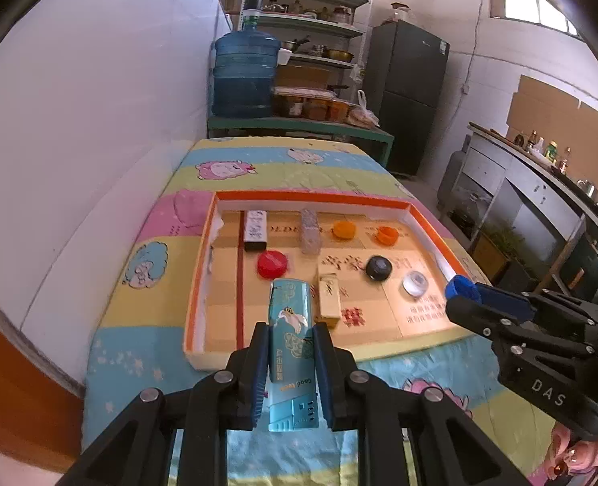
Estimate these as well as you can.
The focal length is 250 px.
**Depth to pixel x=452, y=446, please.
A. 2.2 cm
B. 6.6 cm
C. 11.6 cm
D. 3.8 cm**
D

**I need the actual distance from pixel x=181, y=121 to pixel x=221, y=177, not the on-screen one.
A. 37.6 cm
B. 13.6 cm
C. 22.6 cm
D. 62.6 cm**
C

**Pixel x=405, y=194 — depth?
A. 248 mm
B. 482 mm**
B

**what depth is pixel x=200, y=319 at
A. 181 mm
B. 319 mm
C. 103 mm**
A

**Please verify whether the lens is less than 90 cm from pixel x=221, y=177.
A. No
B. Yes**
B

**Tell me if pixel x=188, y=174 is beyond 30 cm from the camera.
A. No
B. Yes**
B

